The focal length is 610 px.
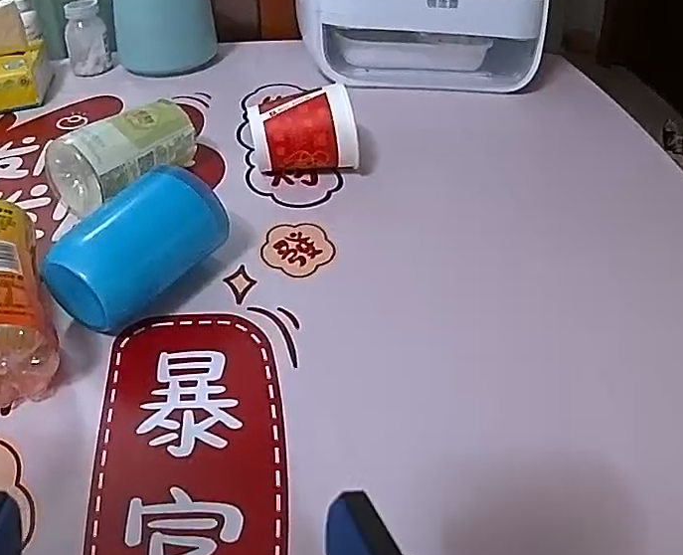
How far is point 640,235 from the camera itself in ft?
1.54

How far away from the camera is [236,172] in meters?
0.48

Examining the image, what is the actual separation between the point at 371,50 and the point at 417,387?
1.284 feet

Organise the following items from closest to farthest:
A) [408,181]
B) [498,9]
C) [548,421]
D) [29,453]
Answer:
[29,453], [548,421], [408,181], [498,9]

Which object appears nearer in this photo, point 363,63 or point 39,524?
point 39,524

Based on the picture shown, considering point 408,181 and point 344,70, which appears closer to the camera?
point 408,181

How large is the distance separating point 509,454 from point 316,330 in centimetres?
13.2

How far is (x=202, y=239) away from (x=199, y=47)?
1.188 ft

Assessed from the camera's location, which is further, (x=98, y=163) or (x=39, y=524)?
(x=98, y=163)

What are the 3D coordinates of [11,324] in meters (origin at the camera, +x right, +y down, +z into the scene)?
(-0.160, 0.021, 0.265)

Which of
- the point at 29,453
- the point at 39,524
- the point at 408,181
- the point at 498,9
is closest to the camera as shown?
the point at 39,524

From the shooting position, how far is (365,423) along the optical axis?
0.31m

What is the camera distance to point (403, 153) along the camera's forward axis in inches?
20.49

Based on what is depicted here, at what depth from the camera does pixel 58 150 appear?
0.40m

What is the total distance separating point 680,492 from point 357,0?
475 millimetres

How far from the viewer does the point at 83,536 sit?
0.24 m

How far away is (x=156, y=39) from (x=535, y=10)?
39.9 centimetres

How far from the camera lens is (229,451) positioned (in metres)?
0.29

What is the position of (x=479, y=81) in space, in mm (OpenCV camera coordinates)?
(159, -211, 629)

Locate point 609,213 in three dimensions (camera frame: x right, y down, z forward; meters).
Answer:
(0.234, -0.058, 0.487)

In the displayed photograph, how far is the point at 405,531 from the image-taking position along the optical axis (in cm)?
26.8

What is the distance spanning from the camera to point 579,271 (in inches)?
16.76

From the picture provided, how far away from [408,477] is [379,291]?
132 millimetres
